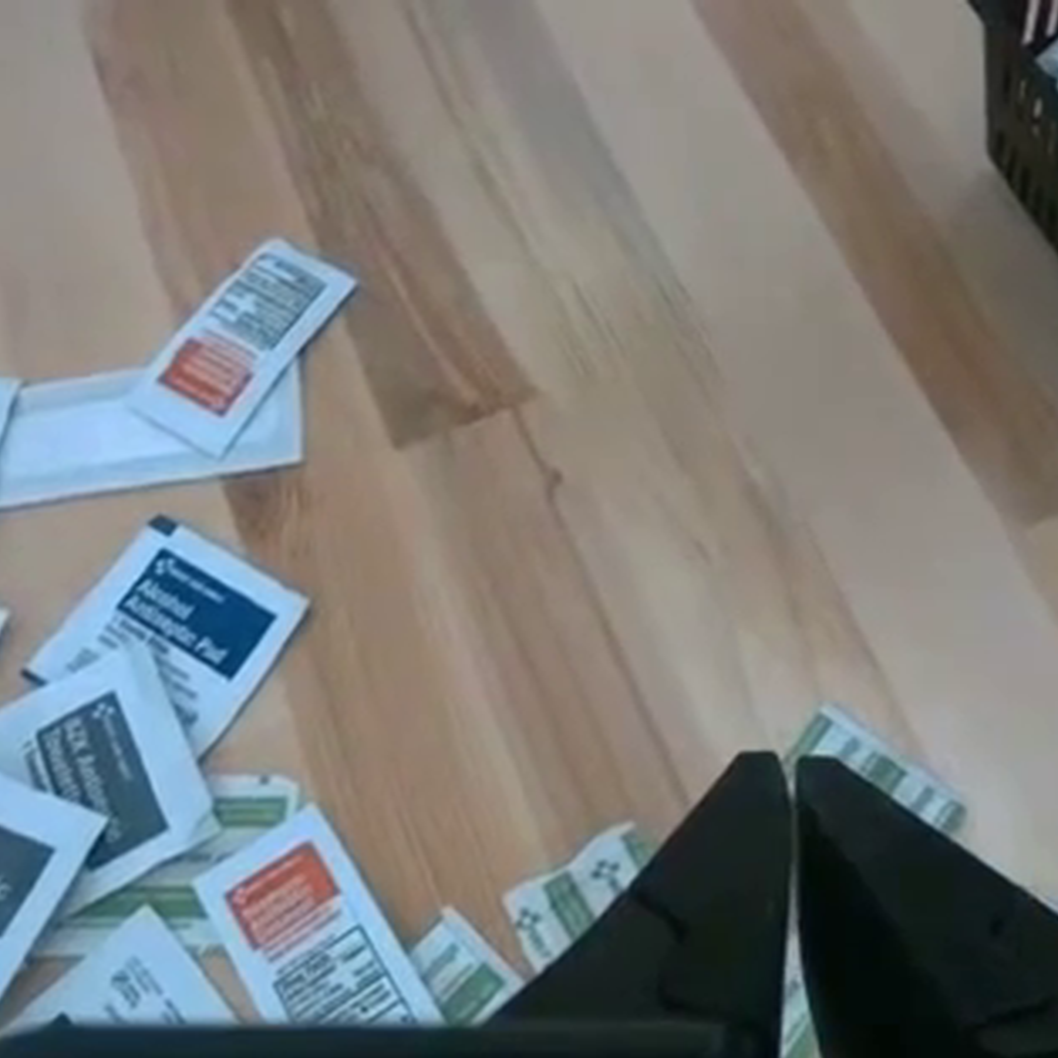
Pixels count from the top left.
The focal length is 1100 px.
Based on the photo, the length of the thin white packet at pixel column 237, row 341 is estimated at 2.5 inches.
